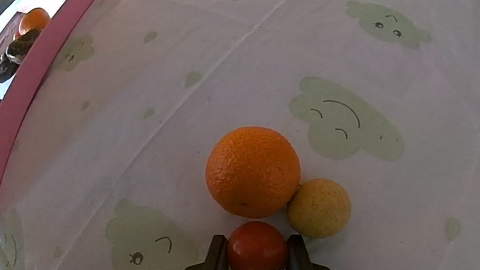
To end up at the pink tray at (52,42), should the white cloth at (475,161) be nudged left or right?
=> Left.
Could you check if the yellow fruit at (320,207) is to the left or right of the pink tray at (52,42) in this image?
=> Right.
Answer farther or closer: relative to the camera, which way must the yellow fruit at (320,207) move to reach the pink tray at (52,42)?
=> Farther.
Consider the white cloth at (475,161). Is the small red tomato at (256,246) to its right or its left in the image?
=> Left.
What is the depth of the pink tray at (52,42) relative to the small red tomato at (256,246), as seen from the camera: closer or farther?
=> Farther.
